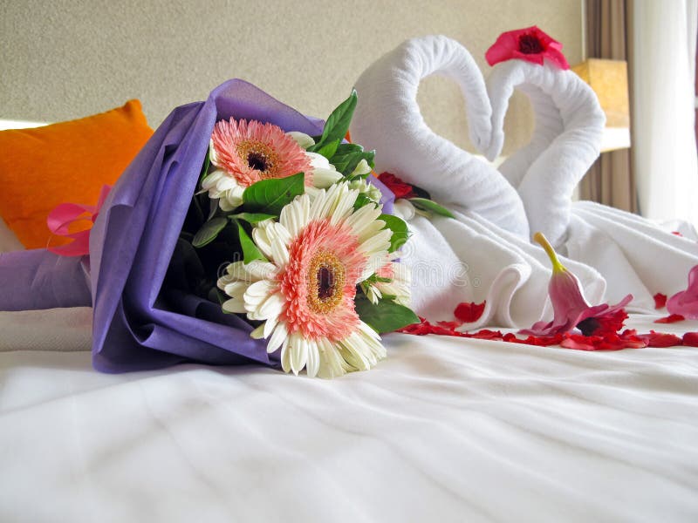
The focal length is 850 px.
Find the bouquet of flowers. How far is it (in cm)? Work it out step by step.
Position in the image: (297, 244)
Opposite edges: (229, 118), (366, 367)
Apparent span = √((366 − 229)² + (367 − 118)²) = 284 px
Physical span ≈ 16.8 cm
Depth = focal length × physical span ÷ apparent span = 850 × 16.8 ÷ 284 = 50.3 cm
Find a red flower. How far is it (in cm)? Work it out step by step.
Position in the image: (573, 303)
Opposite edges: (533, 238), (605, 332)
Apparent span = √((605 − 533)² + (332 − 238)²) = 118 px
Physical span ≈ 8.1 cm
Depth = focal length × physical span ÷ apparent span = 850 × 8.1 ÷ 118 = 58.3 cm
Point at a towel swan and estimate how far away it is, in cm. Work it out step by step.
Position in the image: (462, 187)
Opposite edges: (392, 51), (517, 326)
Apparent span = √((517 − 392)² + (326 − 51)²) = 302 px
Physical span ≈ 26.5 cm
Depth = focal length × physical span ÷ apparent span = 850 × 26.5 ÷ 302 = 74.6 cm
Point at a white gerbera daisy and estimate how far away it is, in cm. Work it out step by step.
Position in the image: (314, 281)
Opposite edges: (297, 372), (331, 186)
Apparent span = √((331 − 297)² + (372 − 186)²) = 189 px
Physical span ≈ 11.1 cm
Depth = focal length × physical span ÷ apparent span = 850 × 11.1 ÷ 189 = 49.9 cm
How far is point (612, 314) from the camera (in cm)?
58.7
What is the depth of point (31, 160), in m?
0.81
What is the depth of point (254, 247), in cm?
47.8
